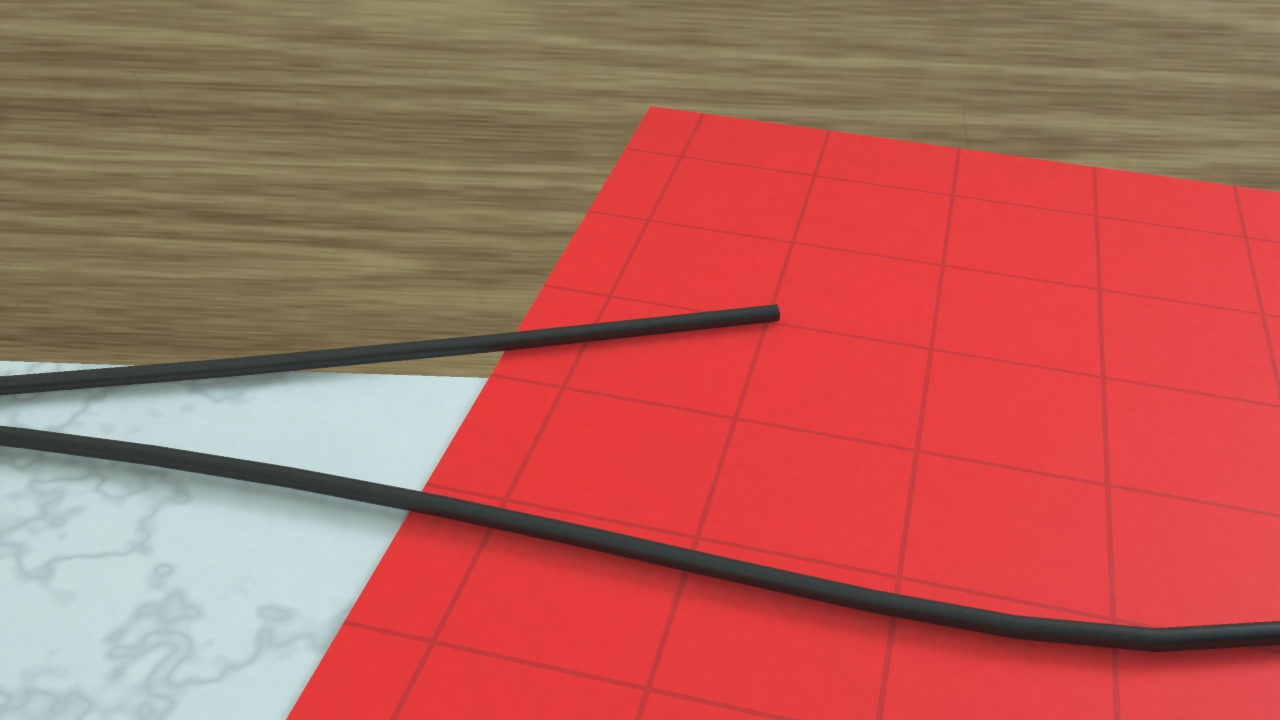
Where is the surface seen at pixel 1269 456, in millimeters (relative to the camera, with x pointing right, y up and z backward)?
(104, -16, -223)

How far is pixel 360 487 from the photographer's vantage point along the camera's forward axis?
8.10 inches

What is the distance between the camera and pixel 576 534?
19.9cm

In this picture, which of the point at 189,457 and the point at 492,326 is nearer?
the point at 189,457

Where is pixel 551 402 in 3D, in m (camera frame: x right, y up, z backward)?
(-0.015, -0.007, -0.230)

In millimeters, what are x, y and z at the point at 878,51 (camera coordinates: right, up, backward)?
(103, 133, -580)

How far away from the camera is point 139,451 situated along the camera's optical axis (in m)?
0.211

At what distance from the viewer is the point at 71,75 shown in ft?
1.949

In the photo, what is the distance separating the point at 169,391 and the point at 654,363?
0.084 m

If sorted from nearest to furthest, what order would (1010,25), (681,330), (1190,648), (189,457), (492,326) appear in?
(1190,648) < (189,457) < (681,330) < (1010,25) < (492,326)

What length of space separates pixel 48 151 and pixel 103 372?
439 millimetres

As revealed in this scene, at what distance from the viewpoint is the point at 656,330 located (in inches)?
9.65

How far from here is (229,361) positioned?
0.231 metres

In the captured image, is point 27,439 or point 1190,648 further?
point 27,439

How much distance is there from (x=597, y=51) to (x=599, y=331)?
1.192 feet

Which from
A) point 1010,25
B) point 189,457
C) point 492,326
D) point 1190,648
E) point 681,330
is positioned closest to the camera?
point 1190,648

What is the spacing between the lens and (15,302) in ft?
2.181

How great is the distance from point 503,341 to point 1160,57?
43.9 cm

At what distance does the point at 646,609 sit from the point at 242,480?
68 mm

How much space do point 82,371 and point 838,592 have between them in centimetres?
13.1

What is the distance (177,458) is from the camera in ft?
0.690

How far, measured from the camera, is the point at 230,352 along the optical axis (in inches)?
26.76

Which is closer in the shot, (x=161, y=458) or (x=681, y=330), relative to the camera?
(x=161, y=458)
